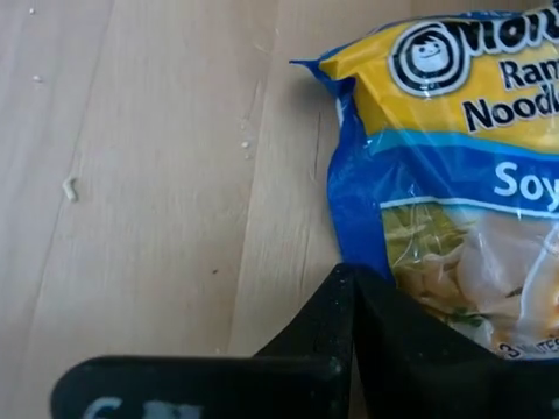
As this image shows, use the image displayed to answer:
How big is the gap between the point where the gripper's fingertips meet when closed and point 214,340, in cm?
4.3

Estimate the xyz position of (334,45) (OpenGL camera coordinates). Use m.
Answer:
(0.018, 0.054, -0.123)

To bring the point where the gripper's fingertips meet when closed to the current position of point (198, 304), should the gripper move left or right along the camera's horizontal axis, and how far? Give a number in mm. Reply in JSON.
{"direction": "left", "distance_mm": 43}

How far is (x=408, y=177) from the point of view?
0.100 meters

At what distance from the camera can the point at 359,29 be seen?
0.407 ft

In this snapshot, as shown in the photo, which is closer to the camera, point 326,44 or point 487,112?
point 487,112

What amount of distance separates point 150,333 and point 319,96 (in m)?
0.088

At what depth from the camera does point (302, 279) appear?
114mm

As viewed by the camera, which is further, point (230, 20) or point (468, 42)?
point (230, 20)

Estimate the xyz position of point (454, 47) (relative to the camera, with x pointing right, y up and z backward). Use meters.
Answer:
(0.048, 0.044, -0.099)

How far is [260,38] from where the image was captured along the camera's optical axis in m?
0.123

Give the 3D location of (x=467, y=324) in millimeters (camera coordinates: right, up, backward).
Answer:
(50, -31, -96)

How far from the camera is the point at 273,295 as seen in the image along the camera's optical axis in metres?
0.113

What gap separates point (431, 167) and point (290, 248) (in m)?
0.047

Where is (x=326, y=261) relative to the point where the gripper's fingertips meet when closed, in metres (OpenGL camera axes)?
(-0.005, 0.004, -0.007)

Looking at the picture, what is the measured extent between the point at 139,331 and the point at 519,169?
11.3 cm

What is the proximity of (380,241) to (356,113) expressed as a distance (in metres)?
0.037

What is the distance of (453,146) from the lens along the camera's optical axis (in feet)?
0.317

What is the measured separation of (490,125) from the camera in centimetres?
9.6

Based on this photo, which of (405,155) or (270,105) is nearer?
(405,155)

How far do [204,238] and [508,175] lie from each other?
8.7 centimetres

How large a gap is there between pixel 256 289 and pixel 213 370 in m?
0.078

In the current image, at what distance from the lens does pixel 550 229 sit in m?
0.092

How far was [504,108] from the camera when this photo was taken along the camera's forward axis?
96mm
